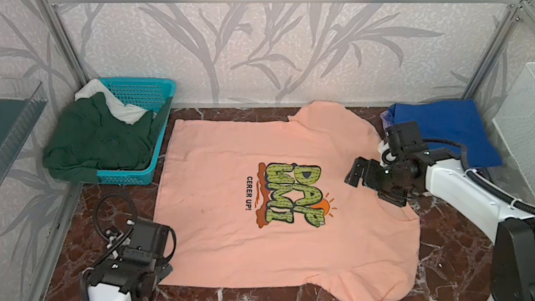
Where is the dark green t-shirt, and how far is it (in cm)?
(84, 139), 105.8 cm
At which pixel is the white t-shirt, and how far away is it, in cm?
(130, 113), 121.0 cm
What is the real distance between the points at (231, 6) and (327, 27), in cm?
27.5
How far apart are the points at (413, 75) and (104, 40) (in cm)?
93.0
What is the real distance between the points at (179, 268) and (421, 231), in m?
0.598
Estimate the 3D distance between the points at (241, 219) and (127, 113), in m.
0.520
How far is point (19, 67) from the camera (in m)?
0.912
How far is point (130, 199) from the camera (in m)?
1.021
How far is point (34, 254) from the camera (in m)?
0.964
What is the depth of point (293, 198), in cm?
102.4
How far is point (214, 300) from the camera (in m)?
0.857
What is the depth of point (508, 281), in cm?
48.8
